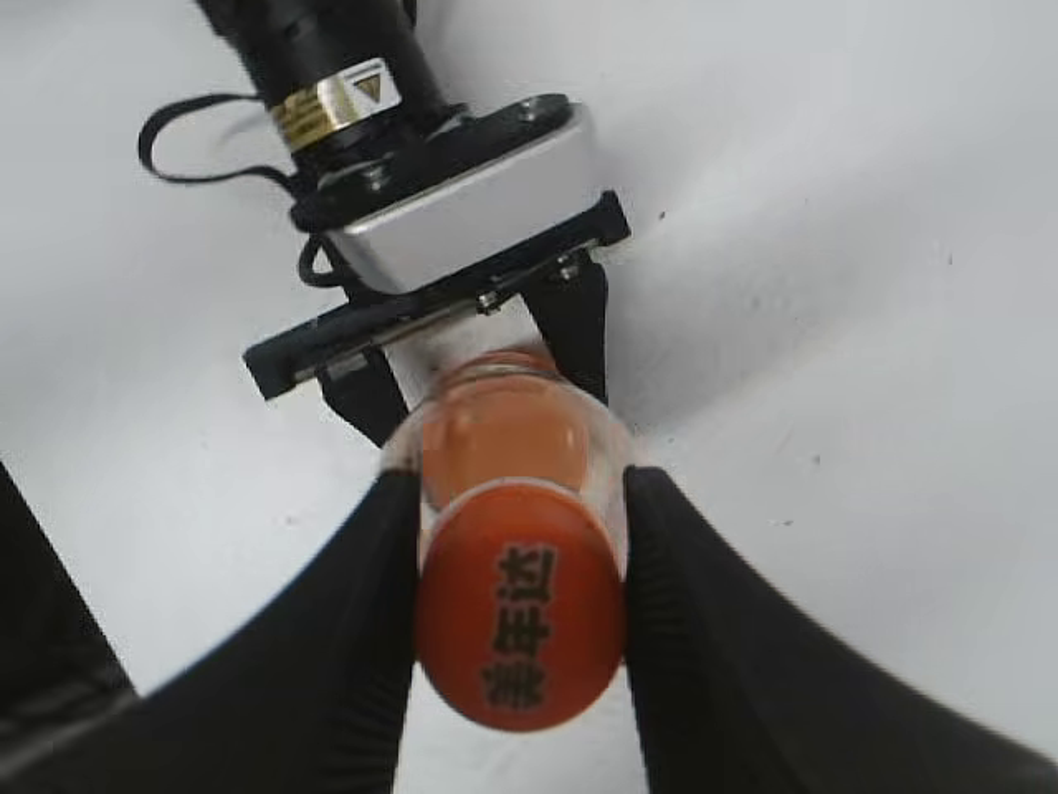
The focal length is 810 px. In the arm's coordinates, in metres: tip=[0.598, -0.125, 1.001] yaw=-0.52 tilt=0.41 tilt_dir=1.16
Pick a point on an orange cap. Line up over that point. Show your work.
Orange cap: pixel (521, 626)
Where the gripper would land: (525, 536)
Offset right in the image ~ 0.000 m
Offset up in the image ~ -0.007 m
Image right, in the arm's axes = (cos(yaw), sin(yaw)) = (cos(-0.52), sin(-0.52)) = (0.868, -0.497)
Image up, in the arm's axes = (-sin(yaw), cos(yaw)) = (0.497, 0.868)
Move = offset right * image right + offset up * image up = 0.000 * (0.868, -0.497) + (-0.007) * (0.497, 0.868) = (-0.003, -0.006) m
Goal = tip + move = (0.598, -0.125) + (-0.003, -0.006) = (0.595, -0.131) m
Length of the move = sqrt((-0.003)**2 + (-0.006)**2) = 0.007 m
Lined up to begin with (within 0.02 m)? 0.007 < 0.02, so yes
